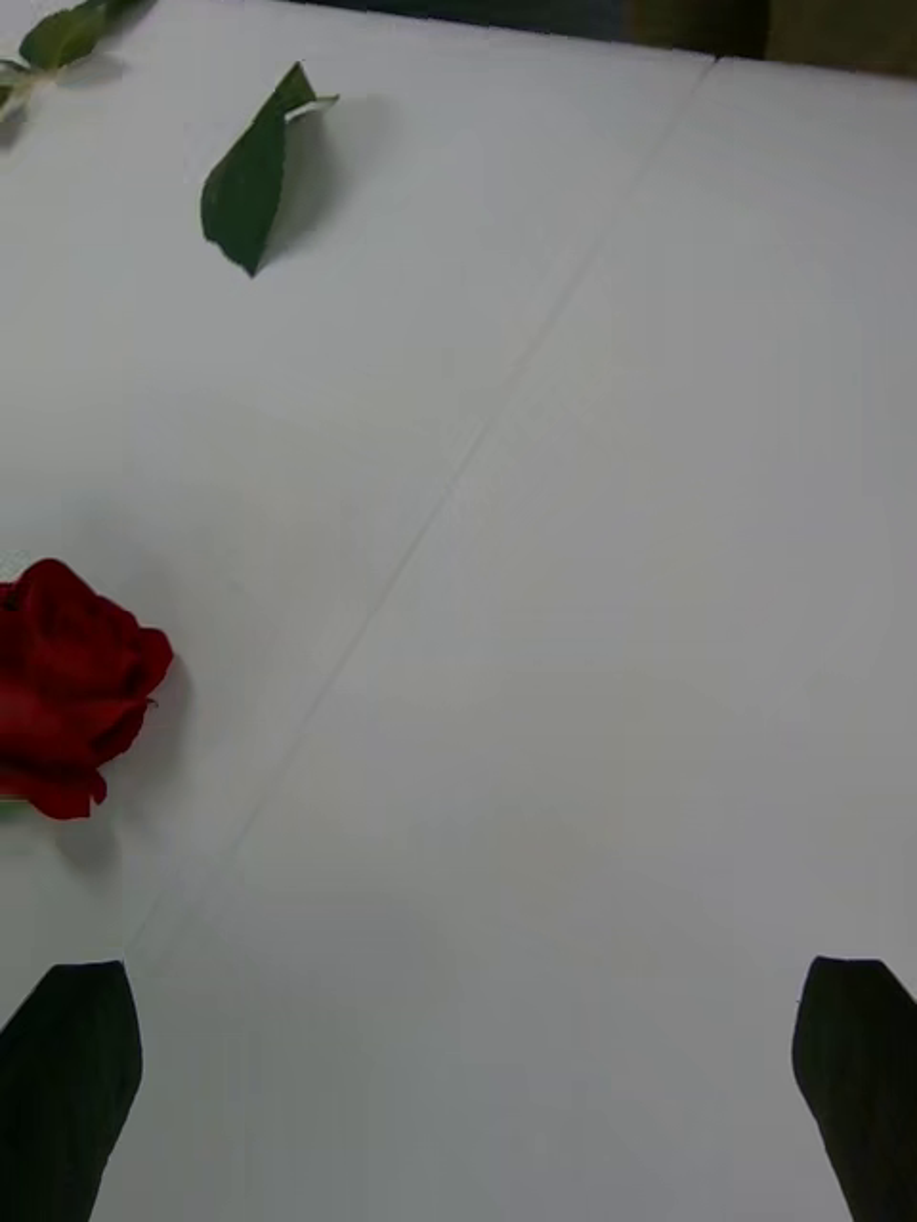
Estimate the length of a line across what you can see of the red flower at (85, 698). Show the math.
Physical size ~ 8.7 cm
Edge pixels: (85, 585), (85, 816)
Size in the image = 816 - 585 = 231 px
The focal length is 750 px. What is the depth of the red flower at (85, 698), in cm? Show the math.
Depth = focal length * physical size / size in the image = 750 * 8.7 / 231 = 28.2 cm
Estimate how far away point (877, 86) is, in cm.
29.8
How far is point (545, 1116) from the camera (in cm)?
21.6
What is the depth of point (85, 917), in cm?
27.8
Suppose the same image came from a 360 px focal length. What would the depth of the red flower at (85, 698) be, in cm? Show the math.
Depth = focal length * physical size / size in the image = 360 * 8.7 / 231 = 13.6 cm
